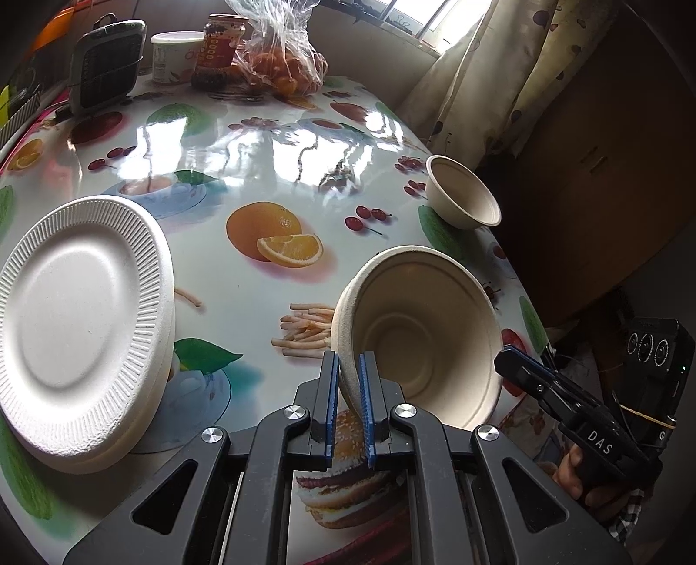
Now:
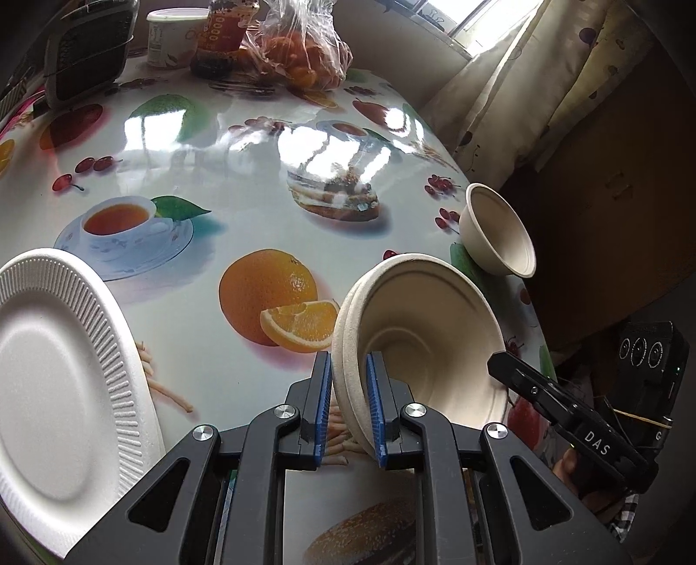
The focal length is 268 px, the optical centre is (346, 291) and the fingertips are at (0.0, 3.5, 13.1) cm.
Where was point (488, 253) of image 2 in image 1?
[454, 209]
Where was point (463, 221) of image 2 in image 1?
[428, 187]
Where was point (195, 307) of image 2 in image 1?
[208, 237]
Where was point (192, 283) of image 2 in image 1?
[206, 221]
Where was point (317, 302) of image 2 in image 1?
[301, 235]
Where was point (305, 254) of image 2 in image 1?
[291, 207]
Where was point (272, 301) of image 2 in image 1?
[266, 233]
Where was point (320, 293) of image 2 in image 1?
[303, 229]
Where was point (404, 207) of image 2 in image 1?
[376, 180]
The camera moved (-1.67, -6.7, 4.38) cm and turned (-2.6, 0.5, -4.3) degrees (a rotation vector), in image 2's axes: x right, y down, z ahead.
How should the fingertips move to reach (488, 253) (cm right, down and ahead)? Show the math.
In image 1: (454, 209)
Lens distortion: too large to triangulate
Depth ≈ 24.7 cm
Right of the camera ≈ 14.7 cm
Down from the camera ≈ -4.0 cm
Offset = (right, down, depth) - fingertips = (14.7, -4.0, 24.7) - (0.0, 3.5, 13.1) = (14.7, -7.5, 11.6) cm
Between the fingers? no
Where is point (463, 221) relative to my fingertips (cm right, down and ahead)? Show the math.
In image 1: (428, 187)
Lens distortion: too large to triangulate
Depth ≈ 27.7 cm
Right of the camera ≈ 13.3 cm
Down from the camera ≈ -8.0 cm
Offset = (right, down, depth) - fingertips = (13.3, -8.0, 27.7) - (0.0, 3.5, 13.1) = (13.3, -11.5, 14.6) cm
Between the fingers? no
